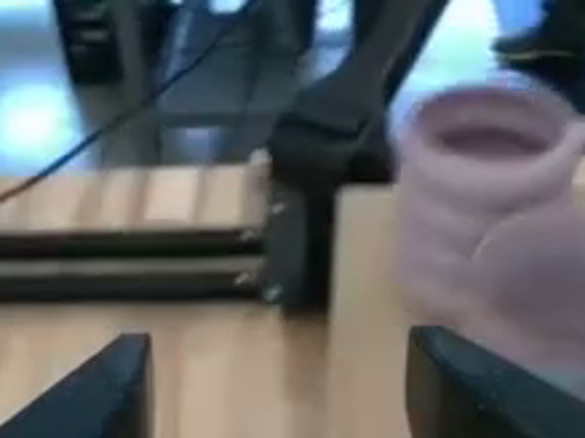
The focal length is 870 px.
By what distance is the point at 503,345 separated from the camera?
0.34 metres

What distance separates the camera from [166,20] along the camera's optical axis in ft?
8.19

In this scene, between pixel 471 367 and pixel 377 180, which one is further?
pixel 377 180

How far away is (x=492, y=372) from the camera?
3.71 inches

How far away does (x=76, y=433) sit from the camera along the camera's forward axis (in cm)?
7.4

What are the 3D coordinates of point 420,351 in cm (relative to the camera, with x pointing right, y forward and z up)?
(1.5, 10.3, -1.5)

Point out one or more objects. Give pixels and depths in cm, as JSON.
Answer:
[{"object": "lavender mug", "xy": [535, 236], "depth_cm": 36.7}]

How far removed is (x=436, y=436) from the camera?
96 mm

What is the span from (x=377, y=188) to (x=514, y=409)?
52.7 cm

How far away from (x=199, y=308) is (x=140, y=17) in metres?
1.52

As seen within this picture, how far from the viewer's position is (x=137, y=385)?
0.291 ft

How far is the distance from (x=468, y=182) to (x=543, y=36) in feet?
7.19

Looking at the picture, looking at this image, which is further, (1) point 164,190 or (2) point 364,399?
(1) point 164,190

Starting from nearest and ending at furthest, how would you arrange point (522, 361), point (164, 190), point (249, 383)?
point (522, 361) < point (249, 383) < point (164, 190)

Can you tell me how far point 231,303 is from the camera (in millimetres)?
710

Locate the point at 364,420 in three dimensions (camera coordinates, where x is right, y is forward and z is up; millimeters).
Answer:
(34, 433, -99)

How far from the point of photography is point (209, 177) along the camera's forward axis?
82.3cm

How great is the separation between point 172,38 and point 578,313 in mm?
2205
